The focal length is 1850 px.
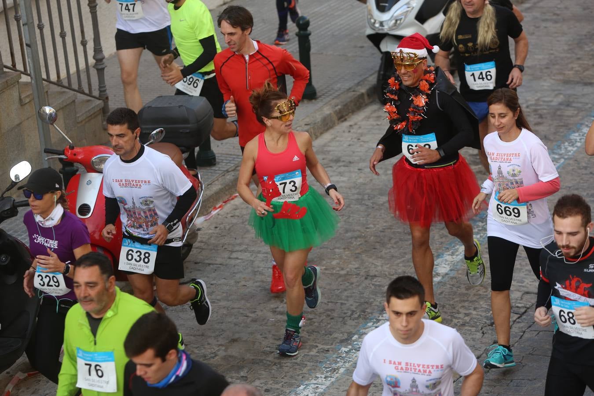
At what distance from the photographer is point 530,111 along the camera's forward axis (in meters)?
21.2

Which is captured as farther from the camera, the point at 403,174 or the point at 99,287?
the point at 403,174

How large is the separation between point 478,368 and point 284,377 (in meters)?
3.50

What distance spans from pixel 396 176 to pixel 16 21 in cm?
616

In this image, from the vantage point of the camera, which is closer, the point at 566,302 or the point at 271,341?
the point at 566,302

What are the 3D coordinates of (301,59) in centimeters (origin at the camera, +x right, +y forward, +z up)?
(5, 2194, 164)

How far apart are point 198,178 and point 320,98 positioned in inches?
320

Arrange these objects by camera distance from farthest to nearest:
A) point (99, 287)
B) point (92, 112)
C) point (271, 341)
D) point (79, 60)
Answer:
point (79, 60), point (92, 112), point (271, 341), point (99, 287)

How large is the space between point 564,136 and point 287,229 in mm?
7884

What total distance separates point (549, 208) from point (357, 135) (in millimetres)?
5044

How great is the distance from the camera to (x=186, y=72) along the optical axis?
16.6 m

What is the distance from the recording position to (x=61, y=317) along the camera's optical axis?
36.3 ft

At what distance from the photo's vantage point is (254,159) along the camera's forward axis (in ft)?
40.4

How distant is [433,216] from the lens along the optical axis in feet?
42.9

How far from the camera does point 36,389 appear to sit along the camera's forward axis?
12001 mm

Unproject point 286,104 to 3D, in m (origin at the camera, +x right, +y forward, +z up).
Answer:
(-0.07, 12.05, 0.61)

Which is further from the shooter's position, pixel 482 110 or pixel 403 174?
pixel 482 110

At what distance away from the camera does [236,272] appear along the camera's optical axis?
15.0 metres

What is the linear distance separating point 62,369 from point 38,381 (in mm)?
3382

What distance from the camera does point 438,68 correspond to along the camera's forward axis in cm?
1291

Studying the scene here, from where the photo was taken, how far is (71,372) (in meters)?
8.82

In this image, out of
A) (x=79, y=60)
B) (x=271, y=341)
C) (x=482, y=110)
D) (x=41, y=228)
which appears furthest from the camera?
(x=79, y=60)

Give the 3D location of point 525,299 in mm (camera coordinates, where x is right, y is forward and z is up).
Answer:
(1658, 13429, -736)
